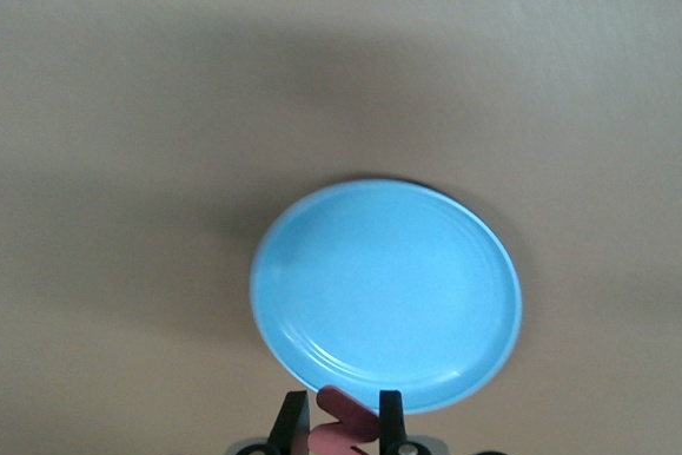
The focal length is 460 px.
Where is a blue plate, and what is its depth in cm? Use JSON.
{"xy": [385, 287], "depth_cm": 34.9}
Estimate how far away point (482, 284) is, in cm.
33.3
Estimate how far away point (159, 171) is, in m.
0.342
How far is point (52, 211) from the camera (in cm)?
36.9
